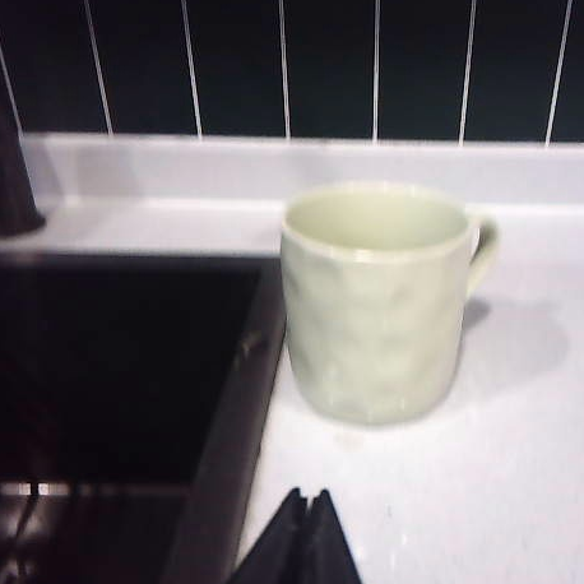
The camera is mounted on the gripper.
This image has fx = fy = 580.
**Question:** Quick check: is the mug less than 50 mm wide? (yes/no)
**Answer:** No.

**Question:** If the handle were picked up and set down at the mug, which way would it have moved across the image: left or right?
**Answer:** left

